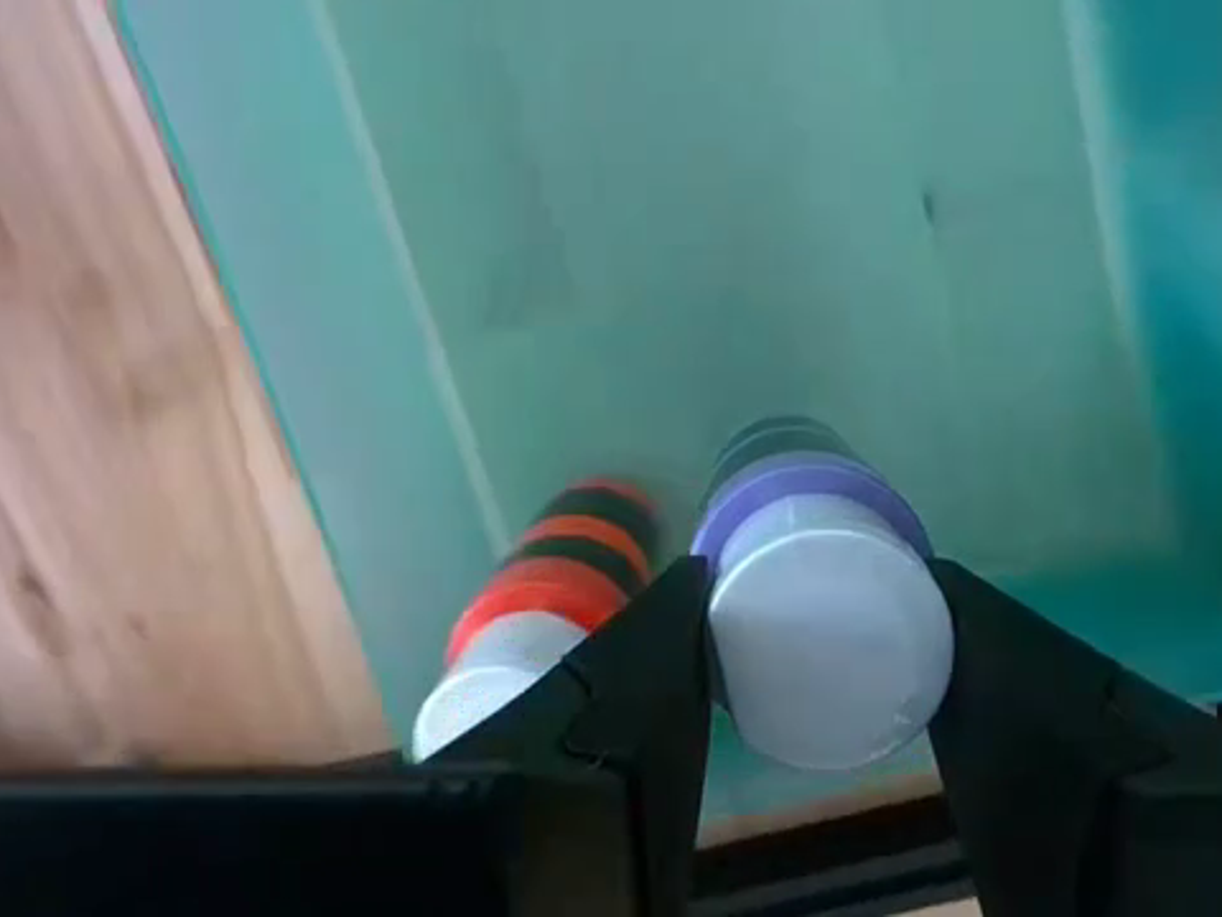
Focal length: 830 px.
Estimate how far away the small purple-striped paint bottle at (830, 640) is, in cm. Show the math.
Actual size ≈ 4.0 cm
Edge pixels: (799, 453), (852, 767)
Size in the image = √((852 − 799)² + (767 − 453)²) = 318 px
Distance from the camera = focal length × actual size / size in the image = 830 × 4.0 / 318 = 10.4 cm
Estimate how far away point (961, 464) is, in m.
0.217
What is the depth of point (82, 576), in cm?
22.5
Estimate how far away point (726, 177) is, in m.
0.201
